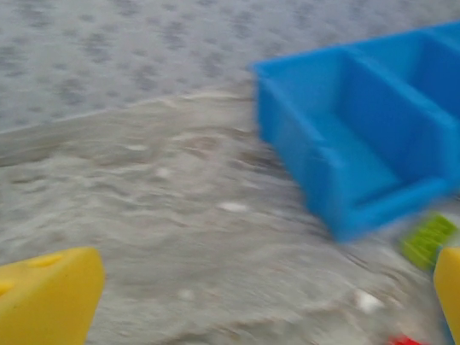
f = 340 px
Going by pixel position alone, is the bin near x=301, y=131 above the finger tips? Yes.
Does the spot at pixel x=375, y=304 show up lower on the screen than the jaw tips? Yes.
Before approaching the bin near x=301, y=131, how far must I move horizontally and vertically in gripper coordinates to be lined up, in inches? Right: 1.5 inches, down: 2.9 inches.
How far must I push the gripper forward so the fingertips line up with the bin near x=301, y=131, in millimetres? 260 millimetres.
